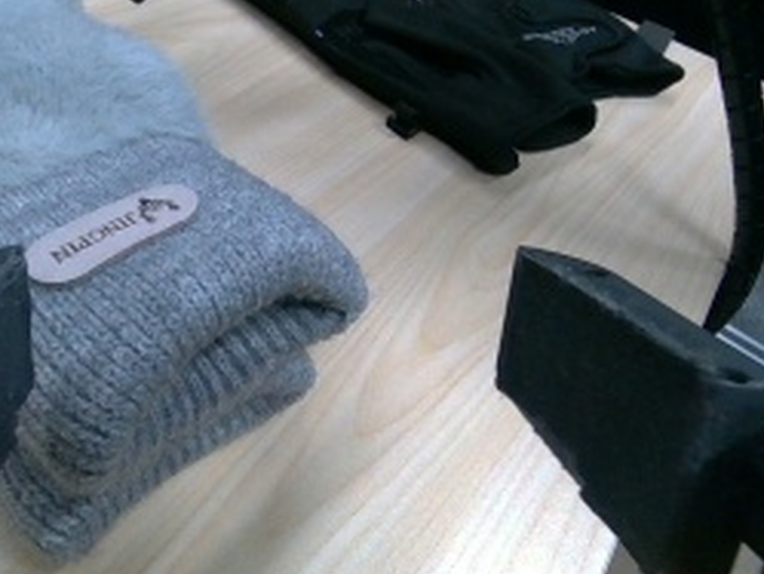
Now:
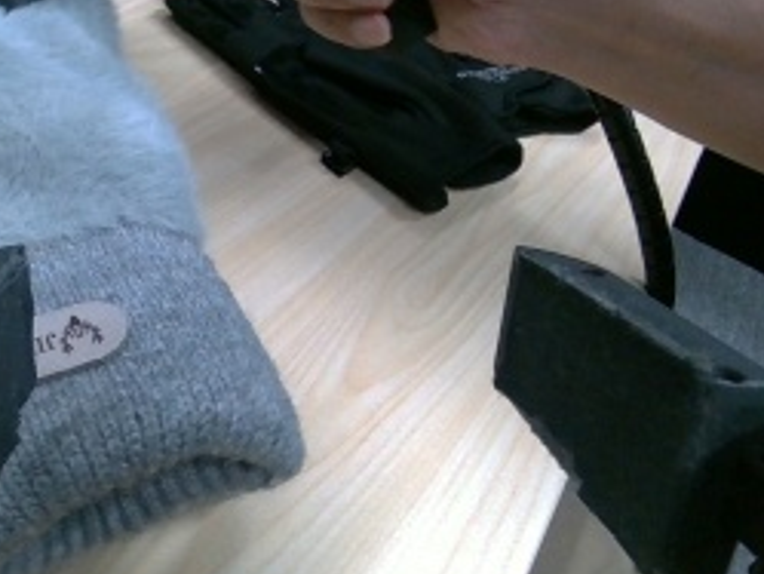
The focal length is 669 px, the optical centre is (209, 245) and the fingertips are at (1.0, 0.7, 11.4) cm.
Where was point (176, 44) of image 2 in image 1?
[233, 11]
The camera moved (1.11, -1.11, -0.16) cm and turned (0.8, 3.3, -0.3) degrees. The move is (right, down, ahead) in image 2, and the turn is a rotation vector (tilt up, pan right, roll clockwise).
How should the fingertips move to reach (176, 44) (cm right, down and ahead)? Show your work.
Same point in image 1: (233, 11)
Lens distortion: small
Corrected for the turn = (233, 11) rotated by (-0.8, -3.3, 0.3) degrees = (196, 22)
Disparity in y = 22 - 44 = -22 px
Pixels from centre = 22 - 245 = -223 px
Depth = (focal length × move down - pixels from centre × move ahead) / disparity = (669 × (-1.11) - (-223) × (-0.16)) / (-22) = (-742.59 - 35.68) / (-22) = -778.27 / (-22) = 35.4 cm
Right of the camera = (x - centre x) × depth / focal length = (176 - 209) × 35.4 / 669 = -1.7 cm
Down from the camera = (y - centre y) × depth / focal length = (44 - 245) × 35.4 / 669 = -10.6 cm
From the fingertips = (right, down, depth) - fingertips = (-1.7, -10.6, 35.4) - (1.0, 0.7, 11.4) = (-2.7, -11.3, 24.0) cm
Would the fingertips close on that exact spot? no
